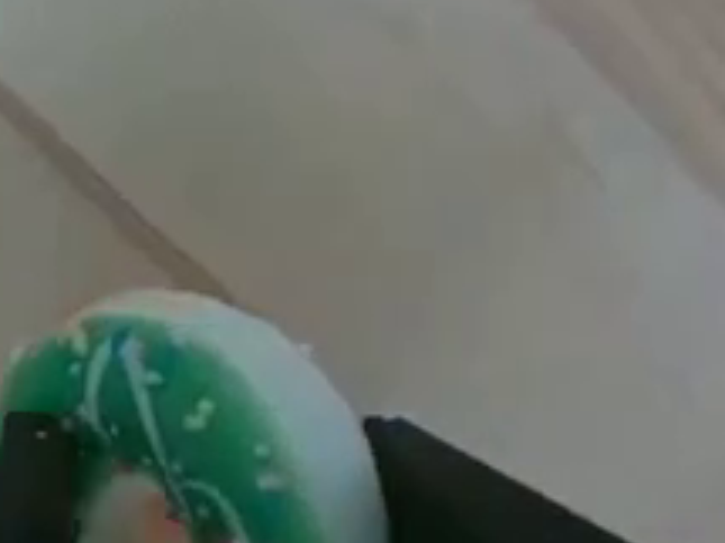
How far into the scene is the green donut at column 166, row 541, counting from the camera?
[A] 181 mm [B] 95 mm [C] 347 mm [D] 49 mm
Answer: B
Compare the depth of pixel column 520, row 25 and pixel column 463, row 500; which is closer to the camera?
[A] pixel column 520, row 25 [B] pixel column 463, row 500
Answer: B
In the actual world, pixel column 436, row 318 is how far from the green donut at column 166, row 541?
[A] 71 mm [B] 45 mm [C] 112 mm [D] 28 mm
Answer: B
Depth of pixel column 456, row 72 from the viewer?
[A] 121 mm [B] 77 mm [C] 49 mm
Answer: A
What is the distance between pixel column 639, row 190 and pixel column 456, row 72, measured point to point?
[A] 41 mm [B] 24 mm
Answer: B
